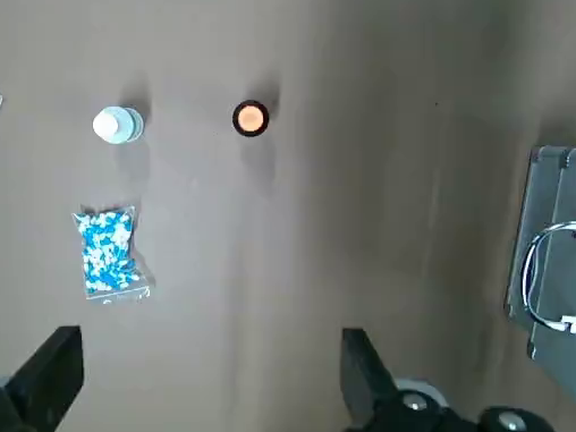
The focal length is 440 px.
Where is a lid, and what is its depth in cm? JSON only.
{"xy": [553, 267], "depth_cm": 47.5}
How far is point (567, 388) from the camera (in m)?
0.441
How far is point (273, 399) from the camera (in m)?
0.665
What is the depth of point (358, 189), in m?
0.614
